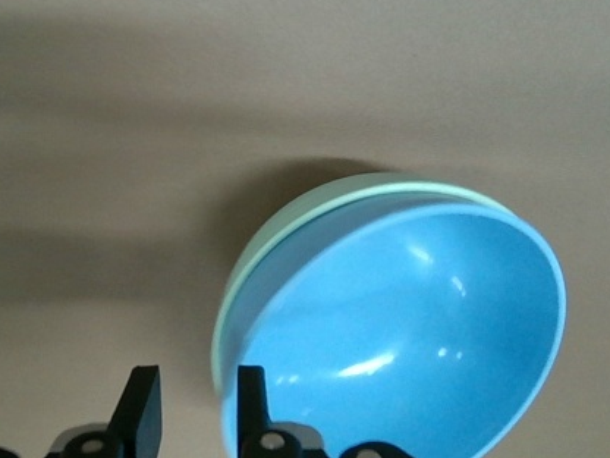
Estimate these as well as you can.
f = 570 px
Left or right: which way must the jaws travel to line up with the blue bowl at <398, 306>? Right!
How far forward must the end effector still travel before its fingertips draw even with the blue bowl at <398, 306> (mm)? 87 mm or so.
